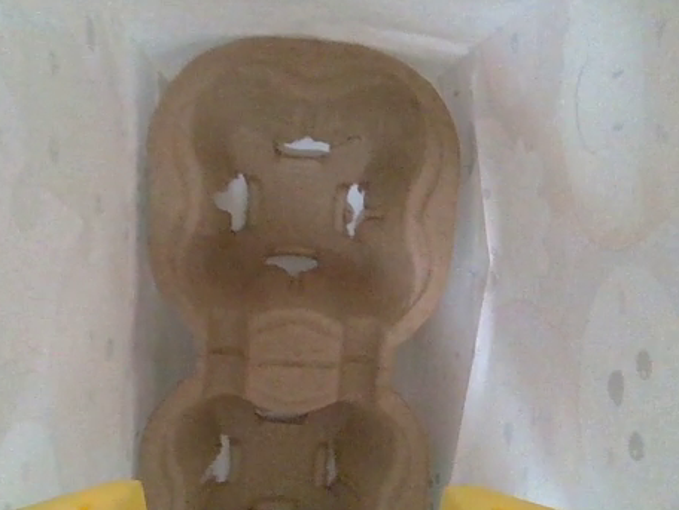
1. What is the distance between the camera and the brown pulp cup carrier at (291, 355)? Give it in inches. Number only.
8.0
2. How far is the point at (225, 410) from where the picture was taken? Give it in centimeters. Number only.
23.0
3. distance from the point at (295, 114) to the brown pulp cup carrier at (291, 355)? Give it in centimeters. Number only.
8.6
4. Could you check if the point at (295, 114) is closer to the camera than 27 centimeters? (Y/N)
Y
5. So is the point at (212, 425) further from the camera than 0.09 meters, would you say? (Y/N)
Y
